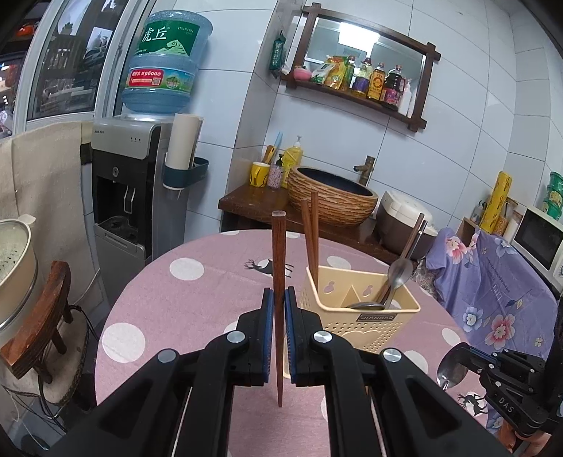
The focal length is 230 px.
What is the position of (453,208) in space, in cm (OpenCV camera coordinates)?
(103.6, -13.3, 105.5)

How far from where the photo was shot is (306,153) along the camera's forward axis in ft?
3.664

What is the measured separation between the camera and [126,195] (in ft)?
2.049

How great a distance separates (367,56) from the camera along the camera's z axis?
0.840 metres

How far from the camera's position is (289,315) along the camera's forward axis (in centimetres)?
9.8

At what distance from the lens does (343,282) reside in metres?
0.269

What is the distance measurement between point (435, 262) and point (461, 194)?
679mm

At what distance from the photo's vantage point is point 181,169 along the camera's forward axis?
2.010 feet

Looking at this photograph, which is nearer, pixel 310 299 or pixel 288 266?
pixel 310 299

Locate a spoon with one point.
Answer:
(450, 371)

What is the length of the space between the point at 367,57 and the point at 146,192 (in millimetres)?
1164

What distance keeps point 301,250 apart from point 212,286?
0.280 meters

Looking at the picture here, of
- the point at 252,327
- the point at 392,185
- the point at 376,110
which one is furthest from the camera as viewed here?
the point at 392,185

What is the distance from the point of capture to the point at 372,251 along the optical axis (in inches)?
29.49

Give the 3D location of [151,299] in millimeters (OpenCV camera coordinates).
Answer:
(-218, 117, 317)

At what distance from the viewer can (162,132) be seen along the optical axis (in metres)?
0.551

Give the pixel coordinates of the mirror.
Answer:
(359, 38)

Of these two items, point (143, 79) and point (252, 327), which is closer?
point (252, 327)
